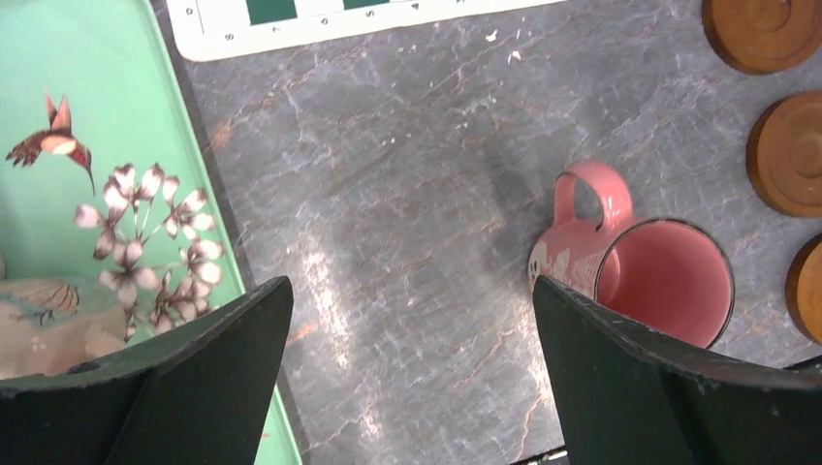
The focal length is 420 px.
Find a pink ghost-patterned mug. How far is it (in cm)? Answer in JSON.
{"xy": [646, 265], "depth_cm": 30.5}
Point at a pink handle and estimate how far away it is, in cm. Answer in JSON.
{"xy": [594, 173], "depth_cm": 24.7}
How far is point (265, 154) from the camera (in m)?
0.331
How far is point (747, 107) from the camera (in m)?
0.363
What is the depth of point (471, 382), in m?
0.351
